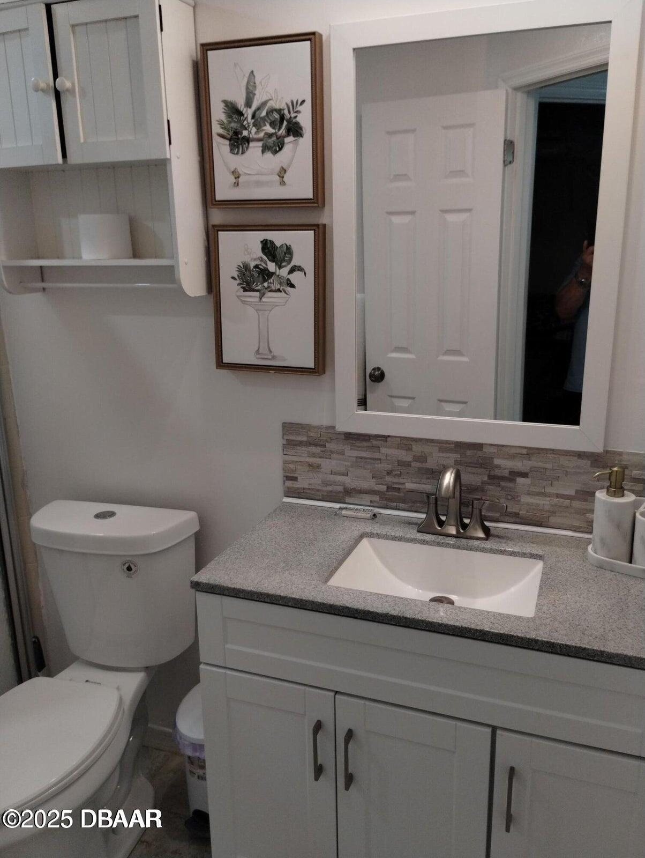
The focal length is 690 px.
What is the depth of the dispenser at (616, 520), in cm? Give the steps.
Opposite edges: (618, 465), (613, 561)
True size ≈ 19.8 cm
Size in the image = √((618 − 613)² + (561 − 465)²) = 96 px
Distance from the camera = focal length × true size / size in the image = 690 × 19.8 / 96 = 142.3 cm
